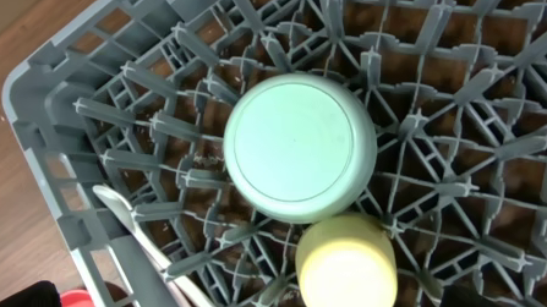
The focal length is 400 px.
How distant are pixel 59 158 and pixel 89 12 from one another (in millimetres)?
132

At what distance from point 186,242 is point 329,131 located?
0.186m

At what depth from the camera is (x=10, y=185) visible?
0.442 meters

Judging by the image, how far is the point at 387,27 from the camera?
36.0cm

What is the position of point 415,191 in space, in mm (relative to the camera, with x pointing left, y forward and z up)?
(-118, 337, -32)

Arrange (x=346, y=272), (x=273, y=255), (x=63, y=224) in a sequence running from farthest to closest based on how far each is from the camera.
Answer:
(x=273, y=255)
(x=63, y=224)
(x=346, y=272)

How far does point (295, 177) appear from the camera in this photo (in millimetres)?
272

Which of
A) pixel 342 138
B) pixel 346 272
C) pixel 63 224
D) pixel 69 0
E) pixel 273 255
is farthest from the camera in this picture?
pixel 69 0

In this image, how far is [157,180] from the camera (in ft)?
1.272

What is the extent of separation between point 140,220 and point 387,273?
19.6cm

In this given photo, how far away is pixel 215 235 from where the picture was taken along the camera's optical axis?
0.371 m

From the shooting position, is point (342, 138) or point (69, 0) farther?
point (69, 0)

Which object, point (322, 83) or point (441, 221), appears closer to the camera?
point (322, 83)

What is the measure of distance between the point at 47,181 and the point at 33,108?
3.27 inches

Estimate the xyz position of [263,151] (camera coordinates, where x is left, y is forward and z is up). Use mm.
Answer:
(7, 277, 2)

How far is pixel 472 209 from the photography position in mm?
329

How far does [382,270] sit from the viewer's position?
0.784 ft

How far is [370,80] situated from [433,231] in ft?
0.432

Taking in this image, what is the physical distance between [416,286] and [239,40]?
27.3cm

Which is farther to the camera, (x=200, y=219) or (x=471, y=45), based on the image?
(x=200, y=219)

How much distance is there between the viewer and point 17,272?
1.403 feet

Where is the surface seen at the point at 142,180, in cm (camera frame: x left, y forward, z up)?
(13.3, 39.6, -2.7)

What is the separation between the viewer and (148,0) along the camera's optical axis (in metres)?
0.338
